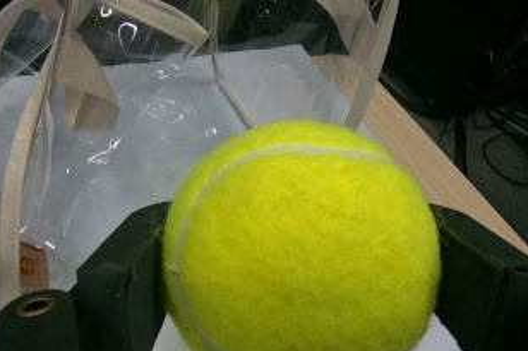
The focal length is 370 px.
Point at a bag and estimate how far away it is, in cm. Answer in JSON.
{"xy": [124, 129], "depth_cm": 35.7}
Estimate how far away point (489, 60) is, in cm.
143.6
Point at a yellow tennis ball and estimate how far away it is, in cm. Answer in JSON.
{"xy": [300, 261], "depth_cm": 7.0}
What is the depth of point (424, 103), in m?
1.594
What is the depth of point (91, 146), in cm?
33.6
